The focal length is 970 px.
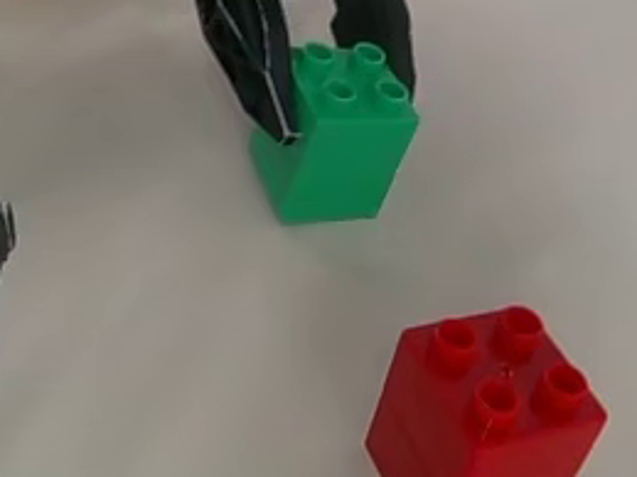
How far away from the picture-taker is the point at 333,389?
0.786 feet

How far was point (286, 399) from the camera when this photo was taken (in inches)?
9.27

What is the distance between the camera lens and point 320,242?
0.913 feet

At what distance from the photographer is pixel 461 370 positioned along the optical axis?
0.195 metres

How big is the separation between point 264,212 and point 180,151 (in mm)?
38

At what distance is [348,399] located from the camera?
238 mm

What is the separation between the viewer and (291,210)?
0.919ft

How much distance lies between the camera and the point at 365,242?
28.1cm

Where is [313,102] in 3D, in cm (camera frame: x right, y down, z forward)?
(-0.1, -3.7, 26.0)

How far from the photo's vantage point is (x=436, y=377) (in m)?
0.197

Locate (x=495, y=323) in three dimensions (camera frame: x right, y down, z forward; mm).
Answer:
(37, 17, 204)

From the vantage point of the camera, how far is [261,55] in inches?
10.52

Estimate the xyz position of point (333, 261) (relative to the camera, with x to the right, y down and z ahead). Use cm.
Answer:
(0.4, 0.6, 27.3)
